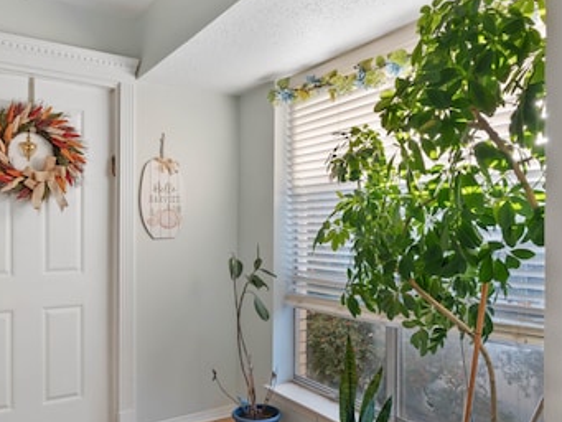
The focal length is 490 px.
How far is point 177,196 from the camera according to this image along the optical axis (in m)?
3.04

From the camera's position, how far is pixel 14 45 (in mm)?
2548

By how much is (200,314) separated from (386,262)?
1.90m

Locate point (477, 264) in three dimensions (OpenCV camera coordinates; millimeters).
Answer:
(496, 138, 1242)

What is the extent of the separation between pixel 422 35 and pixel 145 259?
7.19 ft

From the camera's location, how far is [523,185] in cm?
120

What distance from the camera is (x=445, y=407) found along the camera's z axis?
6.78 feet

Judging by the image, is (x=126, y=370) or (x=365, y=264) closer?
(x=365, y=264)

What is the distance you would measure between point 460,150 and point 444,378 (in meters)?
1.22

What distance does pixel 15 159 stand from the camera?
100 inches

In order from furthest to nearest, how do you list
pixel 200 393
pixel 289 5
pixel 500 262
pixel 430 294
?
pixel 200 393 → pixel 289 5 → pixel 430 294 → pixel 500 262

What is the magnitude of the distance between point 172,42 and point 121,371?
6.14 ft

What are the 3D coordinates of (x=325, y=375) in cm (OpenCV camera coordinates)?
(25, 93, 271)

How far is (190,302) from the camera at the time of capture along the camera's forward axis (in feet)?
10.1

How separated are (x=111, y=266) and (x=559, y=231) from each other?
2.53 m

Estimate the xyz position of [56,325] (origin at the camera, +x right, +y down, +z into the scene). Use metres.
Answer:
(-1.26, 0.65, 2.68)

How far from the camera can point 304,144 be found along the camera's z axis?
2.83 meters

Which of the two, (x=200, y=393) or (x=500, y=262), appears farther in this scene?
(x=200, y=393)

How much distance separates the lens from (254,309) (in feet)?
9.99

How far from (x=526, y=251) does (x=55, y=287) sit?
2410 mm

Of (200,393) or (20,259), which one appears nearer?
(20,259)

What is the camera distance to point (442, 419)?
2.08 m

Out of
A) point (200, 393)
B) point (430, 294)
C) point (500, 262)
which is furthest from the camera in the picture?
point (200, 393)
